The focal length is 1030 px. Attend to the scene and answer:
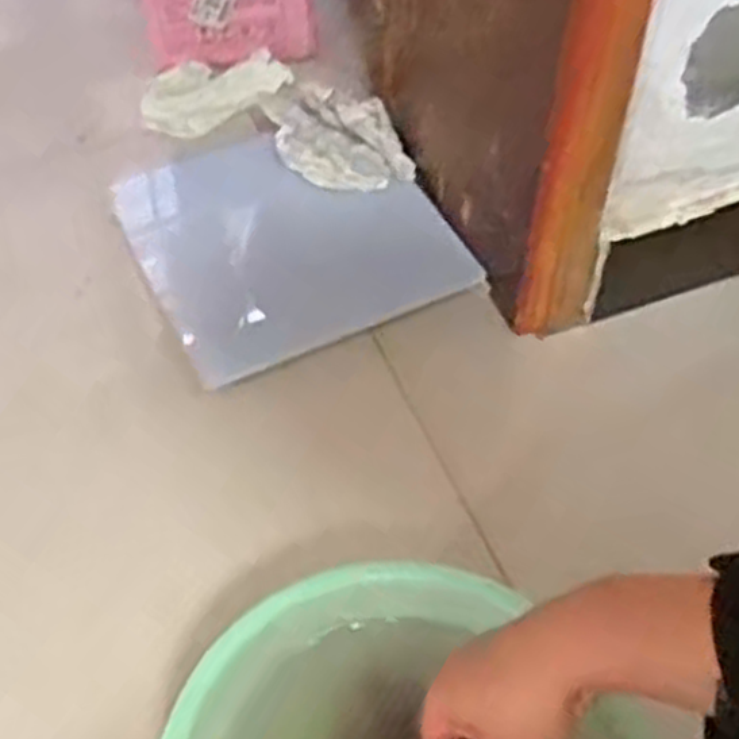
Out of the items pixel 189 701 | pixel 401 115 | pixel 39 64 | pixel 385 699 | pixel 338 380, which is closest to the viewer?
pixel 189 701

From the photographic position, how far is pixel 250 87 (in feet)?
3.328

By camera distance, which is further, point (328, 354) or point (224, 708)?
point (328, 354)

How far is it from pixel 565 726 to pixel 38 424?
1.626 ft

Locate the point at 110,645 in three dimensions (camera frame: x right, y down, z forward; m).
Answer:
(-0.180, 0.191, 0.716)

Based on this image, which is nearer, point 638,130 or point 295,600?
point 295,600

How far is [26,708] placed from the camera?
0.687m

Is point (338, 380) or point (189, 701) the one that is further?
point (338, 380)

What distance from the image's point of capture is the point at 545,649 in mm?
470

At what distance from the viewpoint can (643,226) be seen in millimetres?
793

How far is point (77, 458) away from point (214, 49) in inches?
18.44

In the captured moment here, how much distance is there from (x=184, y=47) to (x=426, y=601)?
0.658 m

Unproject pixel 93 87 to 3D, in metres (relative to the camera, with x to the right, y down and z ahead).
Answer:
(-0.361, -0.370, 1.307)

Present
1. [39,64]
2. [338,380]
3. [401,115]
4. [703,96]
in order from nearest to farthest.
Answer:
[703,96] < [338,380] < [401,115] < [39,64]

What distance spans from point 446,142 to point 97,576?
43.5 cm

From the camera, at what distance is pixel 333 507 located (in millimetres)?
765

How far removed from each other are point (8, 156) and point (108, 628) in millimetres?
746

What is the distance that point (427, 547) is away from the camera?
0.742 m

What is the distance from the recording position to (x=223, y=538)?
2.473 feet

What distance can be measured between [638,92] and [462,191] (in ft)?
0.622

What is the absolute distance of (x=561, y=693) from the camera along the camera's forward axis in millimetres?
452

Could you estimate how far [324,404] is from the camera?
31.83 inches

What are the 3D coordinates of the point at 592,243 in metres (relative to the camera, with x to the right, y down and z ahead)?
(0.168, -0.095, 0.780)
